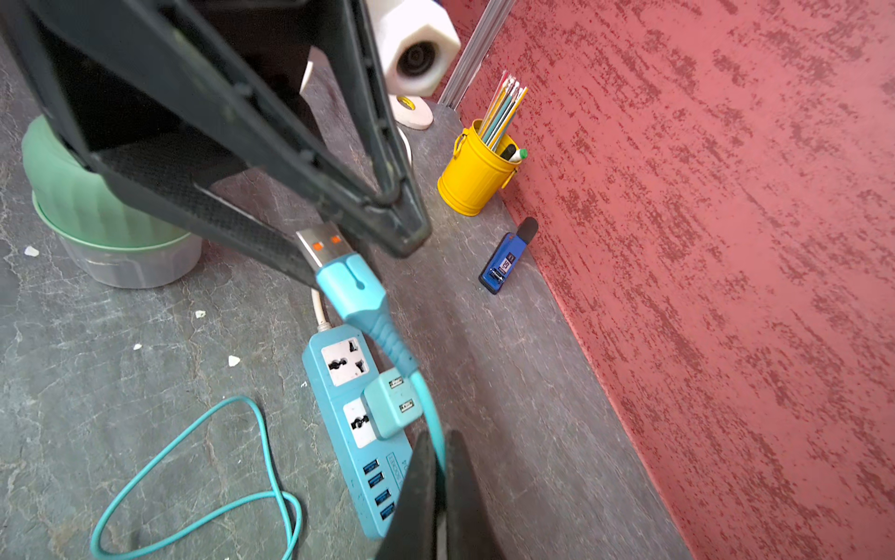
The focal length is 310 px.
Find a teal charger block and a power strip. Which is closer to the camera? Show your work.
Teal charger block: at (389, 395), depth ≈ 23.4 cm
Power strip: at (337, 358), depth ≈ 27.6 cm
Compare the depths: 23.4 < 27.6
Closer: teal charger block
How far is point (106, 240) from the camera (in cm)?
20.4
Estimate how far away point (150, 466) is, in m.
0.20
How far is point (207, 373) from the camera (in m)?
0.25
